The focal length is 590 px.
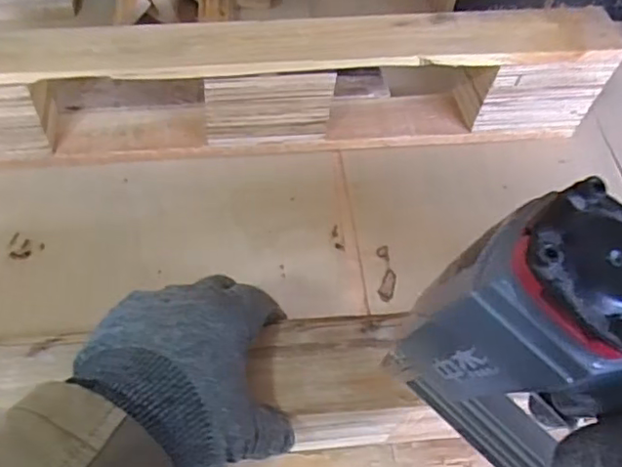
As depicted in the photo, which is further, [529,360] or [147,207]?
[147,207]

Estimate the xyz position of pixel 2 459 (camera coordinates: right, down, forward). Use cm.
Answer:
(-12.3, 9.0, 22.8)

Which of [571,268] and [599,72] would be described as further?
[599,72]

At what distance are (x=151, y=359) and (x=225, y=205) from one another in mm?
284

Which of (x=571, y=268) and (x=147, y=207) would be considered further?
(x=147, y=207)

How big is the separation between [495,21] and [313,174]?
0.22m

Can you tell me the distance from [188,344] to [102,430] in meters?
0.06

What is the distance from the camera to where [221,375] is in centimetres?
29.2

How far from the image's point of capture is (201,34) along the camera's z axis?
51.6 centimetres

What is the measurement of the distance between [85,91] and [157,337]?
40.0 centimetres

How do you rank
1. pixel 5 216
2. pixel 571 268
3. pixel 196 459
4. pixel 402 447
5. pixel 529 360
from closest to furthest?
pixel 571 268 < pixel 529 360 < pixel 196 459 < pixel 402 447 < pixel 5 216

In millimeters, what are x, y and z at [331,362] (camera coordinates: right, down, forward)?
(12, 77, 356)

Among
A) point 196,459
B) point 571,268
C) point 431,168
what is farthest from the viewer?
point 431,168

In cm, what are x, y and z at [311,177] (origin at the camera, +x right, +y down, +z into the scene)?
(-0.1, -5.5, 58.3)

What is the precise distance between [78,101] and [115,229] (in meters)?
0.15

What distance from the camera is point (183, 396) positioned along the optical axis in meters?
0.28

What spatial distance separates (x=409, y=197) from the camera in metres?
0.59

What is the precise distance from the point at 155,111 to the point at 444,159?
0.988 feet

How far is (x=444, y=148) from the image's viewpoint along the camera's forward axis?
0.63m

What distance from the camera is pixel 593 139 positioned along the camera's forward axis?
0.64 m

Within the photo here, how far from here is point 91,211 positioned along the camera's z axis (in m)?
0.54

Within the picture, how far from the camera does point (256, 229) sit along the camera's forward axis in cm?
54.5

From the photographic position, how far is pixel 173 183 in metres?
0.56
